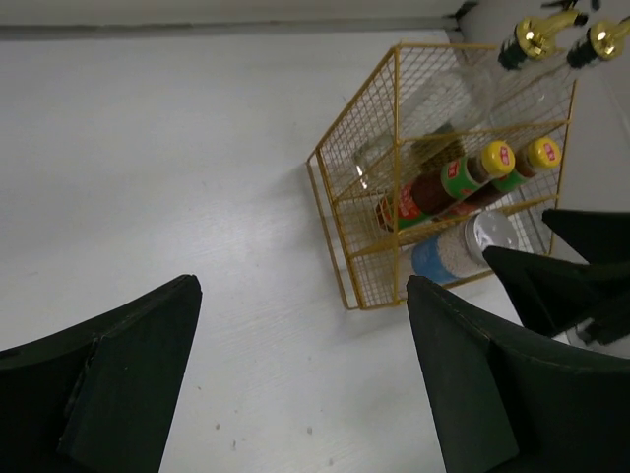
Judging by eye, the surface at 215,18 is 21.2 inches from the camera.
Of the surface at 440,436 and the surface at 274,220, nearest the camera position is the surface at 440,436.
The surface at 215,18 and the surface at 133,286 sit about 15.2 inches from each other.
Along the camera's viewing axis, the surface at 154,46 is 19.6 inches out.
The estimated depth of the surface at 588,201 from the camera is 25.7 inches.
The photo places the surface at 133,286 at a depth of 16.8 inches.
